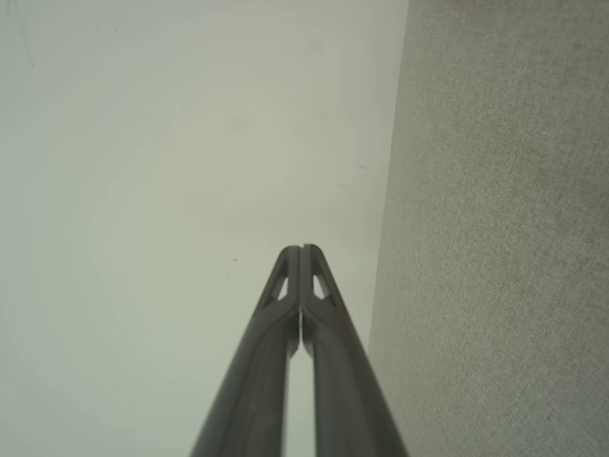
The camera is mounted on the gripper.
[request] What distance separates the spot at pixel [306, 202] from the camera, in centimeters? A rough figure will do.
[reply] Roughly 57 cm.
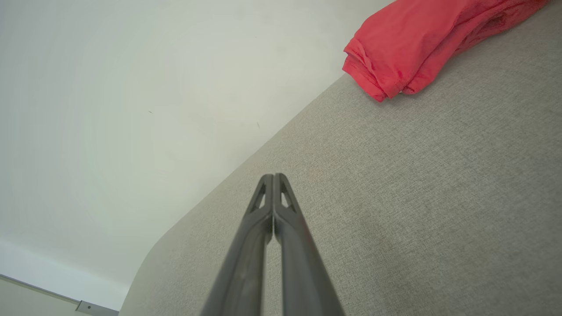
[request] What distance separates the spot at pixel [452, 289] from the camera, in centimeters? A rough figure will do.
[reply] Roughly 14 cm.
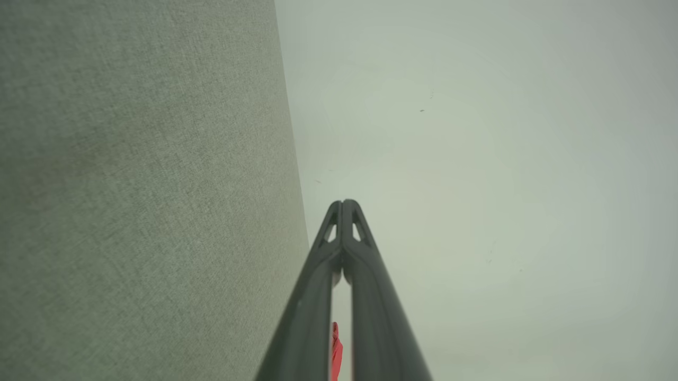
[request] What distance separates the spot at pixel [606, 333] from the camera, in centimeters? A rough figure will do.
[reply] Roughly 85 cm.
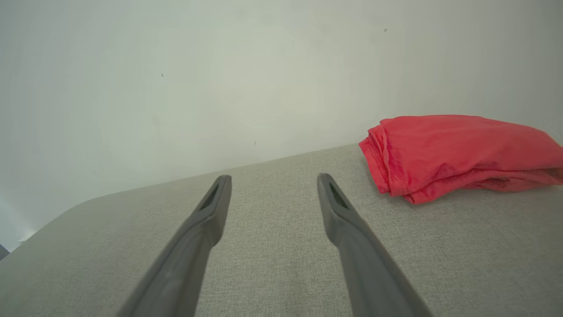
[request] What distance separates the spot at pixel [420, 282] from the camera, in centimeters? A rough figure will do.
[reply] Roughly 19 cm.
